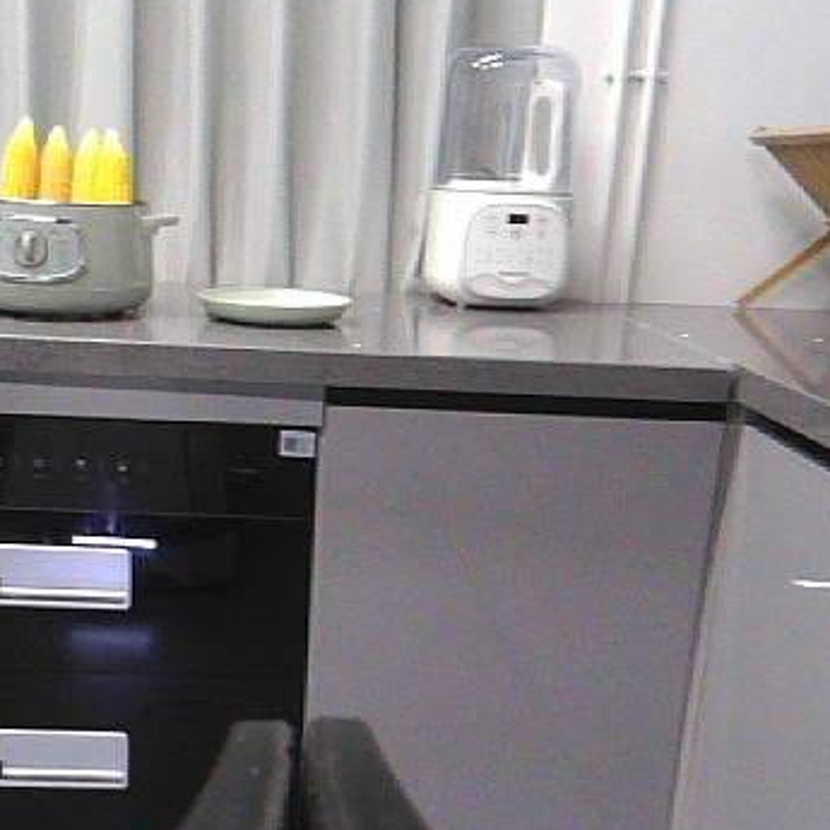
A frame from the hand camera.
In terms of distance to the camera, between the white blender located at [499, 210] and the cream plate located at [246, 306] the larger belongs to the white blender.
